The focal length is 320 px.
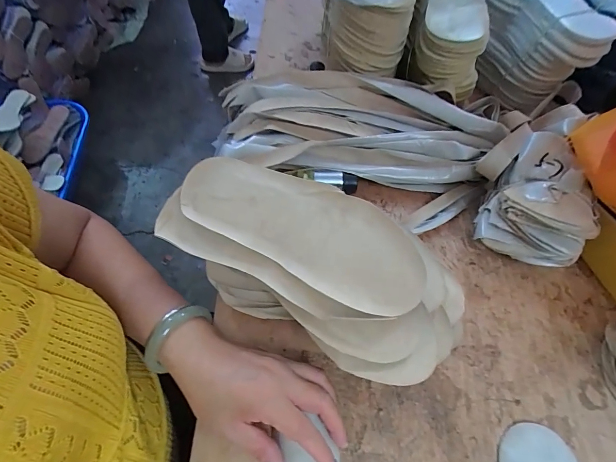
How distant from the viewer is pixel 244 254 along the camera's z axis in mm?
296

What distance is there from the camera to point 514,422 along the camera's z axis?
0.309m

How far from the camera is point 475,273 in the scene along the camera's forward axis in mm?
388

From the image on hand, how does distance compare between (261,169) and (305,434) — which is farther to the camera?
(261,169)

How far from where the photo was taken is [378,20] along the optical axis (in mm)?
407

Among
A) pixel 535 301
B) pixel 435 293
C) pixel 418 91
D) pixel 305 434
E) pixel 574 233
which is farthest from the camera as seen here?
pixel 418 91

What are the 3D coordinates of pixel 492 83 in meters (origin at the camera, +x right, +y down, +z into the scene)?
(0.301, -0.241, 0.519)

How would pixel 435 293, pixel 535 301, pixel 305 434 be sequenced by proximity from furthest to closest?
pixel 535 301, pixel 435 293, pixel 305 434

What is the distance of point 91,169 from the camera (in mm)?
1327

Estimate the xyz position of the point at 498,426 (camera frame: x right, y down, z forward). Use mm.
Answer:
(184, 189, 308)

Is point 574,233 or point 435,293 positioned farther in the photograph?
point 574,233

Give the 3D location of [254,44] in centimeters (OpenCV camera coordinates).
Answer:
(-29.8, -103.5, 175.9)

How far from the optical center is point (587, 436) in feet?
1.016

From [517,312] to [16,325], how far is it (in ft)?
1.473

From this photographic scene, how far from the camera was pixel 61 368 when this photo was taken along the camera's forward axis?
199 millimetres

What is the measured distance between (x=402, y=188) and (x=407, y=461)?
305mm

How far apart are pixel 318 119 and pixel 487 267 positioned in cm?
28.5

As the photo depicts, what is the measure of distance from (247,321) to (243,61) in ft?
5.787

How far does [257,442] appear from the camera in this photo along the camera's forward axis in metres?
0.263

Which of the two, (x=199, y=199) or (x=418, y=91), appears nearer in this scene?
(x=199, y=199)

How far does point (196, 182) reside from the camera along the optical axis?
1.041 feet

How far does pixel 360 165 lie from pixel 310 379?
0.264m

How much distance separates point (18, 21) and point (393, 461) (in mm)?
1715
